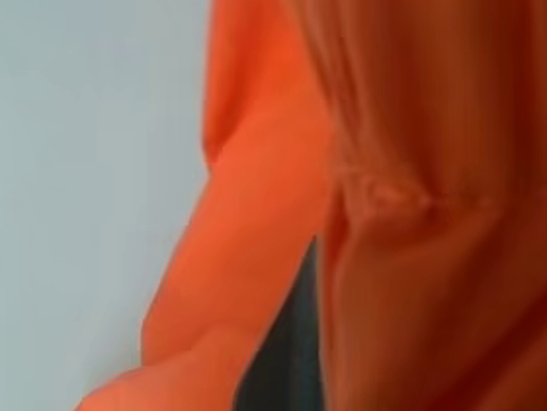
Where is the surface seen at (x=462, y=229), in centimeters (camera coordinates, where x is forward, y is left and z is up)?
(6.4, -1.6, -0.2)

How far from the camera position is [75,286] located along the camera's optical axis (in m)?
0.252

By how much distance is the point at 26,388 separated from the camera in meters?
0.252

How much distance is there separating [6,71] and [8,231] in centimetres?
5.8

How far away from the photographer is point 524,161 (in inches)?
2.62

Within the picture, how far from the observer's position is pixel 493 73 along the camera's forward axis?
6.8 centimetres

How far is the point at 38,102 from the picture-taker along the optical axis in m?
0.270

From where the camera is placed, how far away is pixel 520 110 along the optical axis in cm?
6.7

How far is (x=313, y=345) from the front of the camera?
0.069 m

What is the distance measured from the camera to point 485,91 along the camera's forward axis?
68mm

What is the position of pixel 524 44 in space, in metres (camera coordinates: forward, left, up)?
(0.068, -0.023, 0.015)

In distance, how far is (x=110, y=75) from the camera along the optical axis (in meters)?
0.261

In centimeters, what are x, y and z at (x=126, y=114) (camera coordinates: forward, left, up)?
(25.5, 4.9, 3.0)
